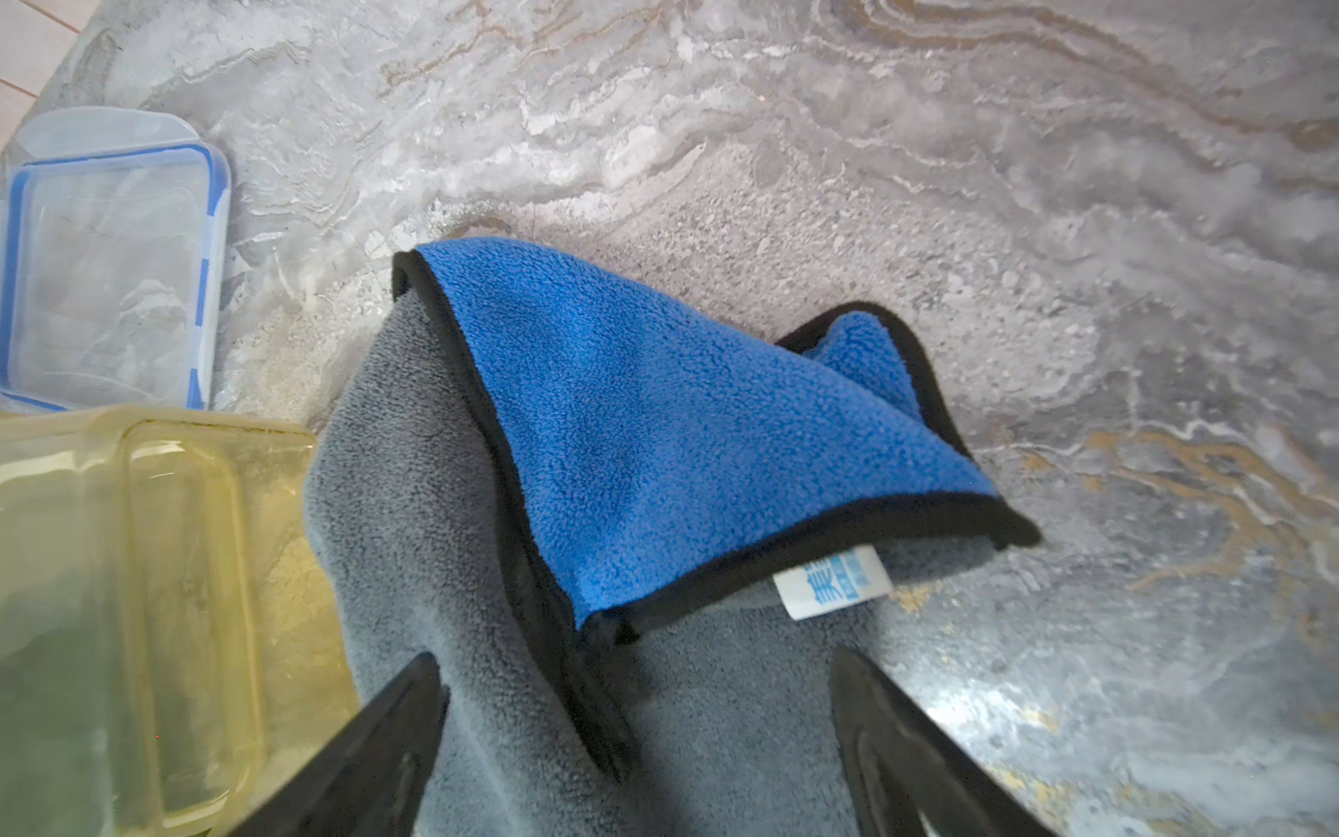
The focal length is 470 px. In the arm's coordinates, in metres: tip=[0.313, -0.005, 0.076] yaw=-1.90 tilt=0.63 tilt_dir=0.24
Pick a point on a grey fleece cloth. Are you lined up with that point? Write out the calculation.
Grey fleece cloth: pixel (718, 687)
Spot straight below the gripper: (681, 634)
Offset right in the picture ~ 0.000 m
Offset up in the picture ~ -0.030 m
Picture right, in the arm's axes = (cos(yaw), sin(yaw)) = (cos(-1.90), sin(-1.90)) = (-0.323, -0.946)
Picture up, in the arm's axes = (-sin(yaw), cos(yaw)) = (0.946, -0.323)
Move = offset right * picture right + offset up * picture up = 0.000 * (-0.323, -0.946) + (-0.030) * (0.946, -0.323) = (-0.028, 0.010) m
Goal = tip + move = (0.313, -0.005) + (-0.028, 0.010) = (0.285, 0.005) m
Distance to move = sqrt((-0.028)**2 + 0.010**2) = 0.030 m
Lined up (within 0.02 m)? 0.030 >= 0.02, so no
